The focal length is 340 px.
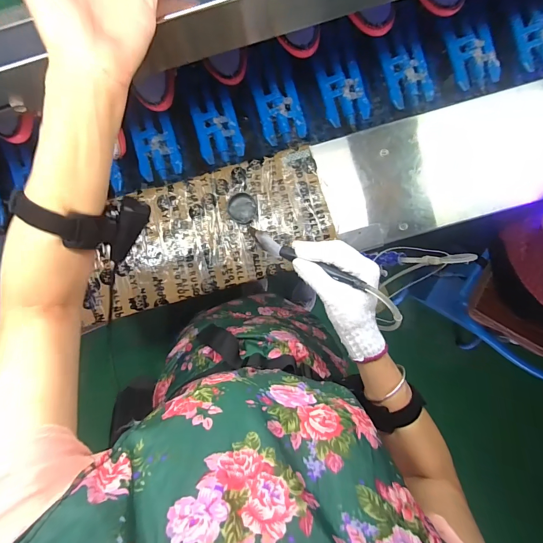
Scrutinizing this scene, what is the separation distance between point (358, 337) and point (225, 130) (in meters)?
0.537

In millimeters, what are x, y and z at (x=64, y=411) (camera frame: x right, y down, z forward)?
(-184, 124, 299)

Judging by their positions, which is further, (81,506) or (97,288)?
(97,288)

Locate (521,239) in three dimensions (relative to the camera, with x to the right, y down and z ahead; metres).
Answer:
(0.580, -0.075, 0.785)

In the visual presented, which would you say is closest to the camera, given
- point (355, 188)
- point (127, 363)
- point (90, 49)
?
point (90, 49)

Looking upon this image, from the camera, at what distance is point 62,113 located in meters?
0.276

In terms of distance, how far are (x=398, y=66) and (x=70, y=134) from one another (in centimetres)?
69.1

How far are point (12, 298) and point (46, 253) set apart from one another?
5.3cm

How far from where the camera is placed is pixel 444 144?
140.6 centimetres

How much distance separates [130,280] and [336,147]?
0.871 m

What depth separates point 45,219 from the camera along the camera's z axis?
0.307 metres

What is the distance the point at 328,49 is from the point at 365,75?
238mm

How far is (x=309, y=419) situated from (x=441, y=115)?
4.890ft

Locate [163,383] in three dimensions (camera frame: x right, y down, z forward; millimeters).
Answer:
(-162, 168, 509)

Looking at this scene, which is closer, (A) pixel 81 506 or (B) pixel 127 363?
(A) pixel 81 506

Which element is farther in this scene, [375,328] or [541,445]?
[541,445]

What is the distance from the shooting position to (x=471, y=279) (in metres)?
0.964

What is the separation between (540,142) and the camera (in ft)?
3.434

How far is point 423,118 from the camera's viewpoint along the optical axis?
4.707ft

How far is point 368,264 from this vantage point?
40.1cm

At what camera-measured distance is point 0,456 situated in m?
0.237

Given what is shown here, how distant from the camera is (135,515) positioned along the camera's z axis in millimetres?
206

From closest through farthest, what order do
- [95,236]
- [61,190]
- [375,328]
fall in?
[61,190] → [95,236] → [375,328]
